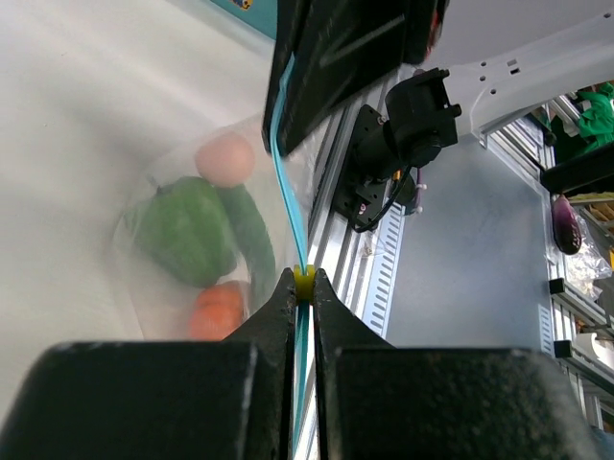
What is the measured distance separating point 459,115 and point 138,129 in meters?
0.322

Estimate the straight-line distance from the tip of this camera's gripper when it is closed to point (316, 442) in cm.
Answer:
8.1

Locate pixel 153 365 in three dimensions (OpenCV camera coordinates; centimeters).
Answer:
(-1.4, 1.2, 3.3)

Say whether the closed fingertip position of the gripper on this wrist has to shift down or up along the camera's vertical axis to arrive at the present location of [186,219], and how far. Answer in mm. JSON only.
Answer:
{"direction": "up", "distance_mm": 30}

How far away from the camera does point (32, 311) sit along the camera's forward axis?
270mm

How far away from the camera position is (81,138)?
1.077 ft

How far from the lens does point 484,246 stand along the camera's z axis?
628mm

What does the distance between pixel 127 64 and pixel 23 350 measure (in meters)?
0.280

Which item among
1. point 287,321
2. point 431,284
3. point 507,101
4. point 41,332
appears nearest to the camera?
point 287,321

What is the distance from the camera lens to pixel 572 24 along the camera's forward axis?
61.3 cm

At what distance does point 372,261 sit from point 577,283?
0.592 metres

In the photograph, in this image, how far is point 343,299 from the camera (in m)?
0.427

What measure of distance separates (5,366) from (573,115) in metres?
1.428

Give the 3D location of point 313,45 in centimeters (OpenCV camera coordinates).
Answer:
(0.1, -7.0, 14.0)

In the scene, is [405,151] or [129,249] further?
[405,151]

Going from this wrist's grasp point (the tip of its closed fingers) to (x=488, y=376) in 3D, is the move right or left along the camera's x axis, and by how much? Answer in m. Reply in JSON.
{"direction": "right", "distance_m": 0.017}

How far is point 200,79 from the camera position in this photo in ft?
1.387

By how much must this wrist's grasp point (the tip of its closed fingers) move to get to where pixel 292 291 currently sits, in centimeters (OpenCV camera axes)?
(-0.4, 0.1, -3.0)

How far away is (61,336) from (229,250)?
0.488 feet

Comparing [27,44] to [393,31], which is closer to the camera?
[393,31]

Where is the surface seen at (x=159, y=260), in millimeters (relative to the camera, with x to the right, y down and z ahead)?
(-134, 24, 331)

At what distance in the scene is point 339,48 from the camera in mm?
147

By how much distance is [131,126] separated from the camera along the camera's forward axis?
35.9 centimetres

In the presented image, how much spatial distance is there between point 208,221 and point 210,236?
0.045ft

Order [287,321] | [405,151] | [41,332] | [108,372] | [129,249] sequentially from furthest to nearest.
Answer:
[405,151], [129,249], [41,332], [287,321], [108,372]

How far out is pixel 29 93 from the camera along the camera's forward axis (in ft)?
1.038

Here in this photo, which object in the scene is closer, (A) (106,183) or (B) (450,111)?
(A) (106,183)
